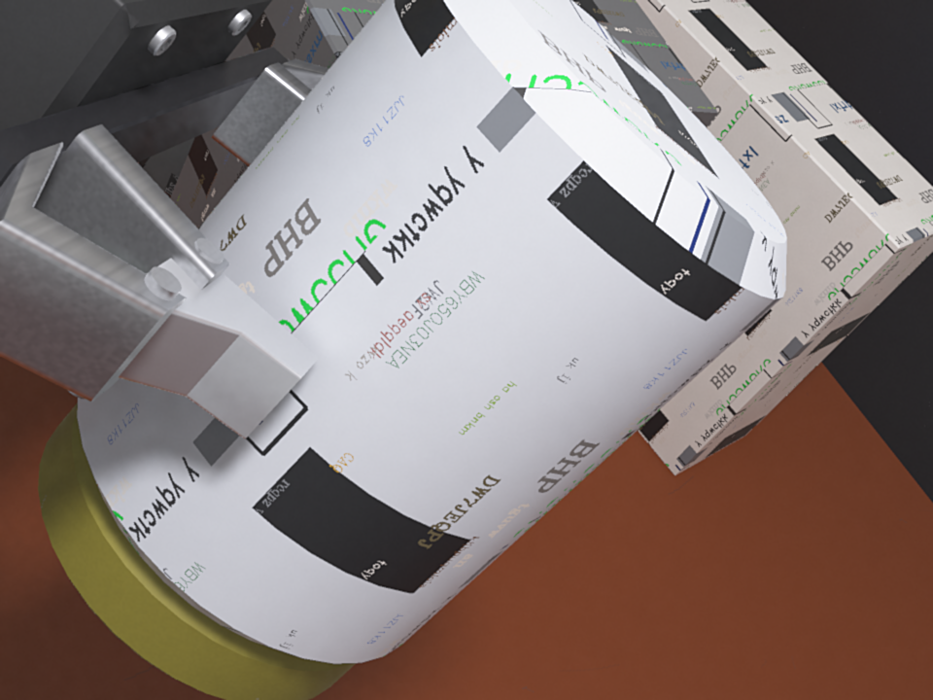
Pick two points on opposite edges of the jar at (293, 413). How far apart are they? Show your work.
Real size ≈ 13.3 cm
Edges: (87, 602), (659, 80)
Apparent size = √((659 - 87)² + (602 - 80)²) = 774 px
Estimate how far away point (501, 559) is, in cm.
49.9
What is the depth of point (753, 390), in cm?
53.7
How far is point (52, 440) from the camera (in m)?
0.223
